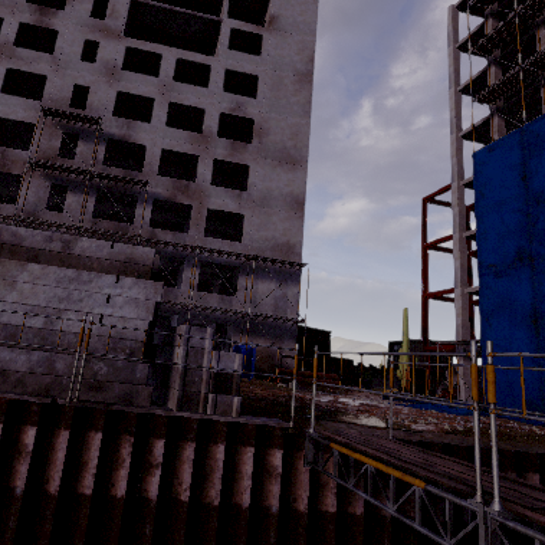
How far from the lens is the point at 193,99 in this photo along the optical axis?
112 feet

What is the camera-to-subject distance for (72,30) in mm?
31984

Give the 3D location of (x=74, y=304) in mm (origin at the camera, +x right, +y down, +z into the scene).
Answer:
(-3614, 560, 8019)

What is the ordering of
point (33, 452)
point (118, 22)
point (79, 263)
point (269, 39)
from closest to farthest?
point (33, 452) → point (79, 263) → point (118, 22) → point (269, 39)

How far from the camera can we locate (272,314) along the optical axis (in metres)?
33.6

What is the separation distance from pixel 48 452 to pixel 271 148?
31.5 metres

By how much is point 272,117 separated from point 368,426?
29946 mm

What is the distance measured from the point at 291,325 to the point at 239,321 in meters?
3.83

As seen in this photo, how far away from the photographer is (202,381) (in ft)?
27.6

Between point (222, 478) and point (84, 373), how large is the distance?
2.91 metres

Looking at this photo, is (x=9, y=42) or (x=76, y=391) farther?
(x=9, y=42)

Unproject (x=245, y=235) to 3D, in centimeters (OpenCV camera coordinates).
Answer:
(-218, -287, 3390)

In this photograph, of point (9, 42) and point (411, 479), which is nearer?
point (411, 479)

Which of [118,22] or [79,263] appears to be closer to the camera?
[79,263]

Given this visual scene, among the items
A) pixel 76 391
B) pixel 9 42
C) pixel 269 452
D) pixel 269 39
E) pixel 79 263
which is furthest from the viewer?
pixel 269 39

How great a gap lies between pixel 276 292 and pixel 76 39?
80.2 ft

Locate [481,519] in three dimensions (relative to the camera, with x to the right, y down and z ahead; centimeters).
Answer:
(177, 213, 454)

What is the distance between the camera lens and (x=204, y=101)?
3456cm

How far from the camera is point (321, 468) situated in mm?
7706

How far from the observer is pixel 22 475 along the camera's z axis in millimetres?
6803

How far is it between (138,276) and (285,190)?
90.1 ft

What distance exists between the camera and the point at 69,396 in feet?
24.4

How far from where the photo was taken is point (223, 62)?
35653 mm
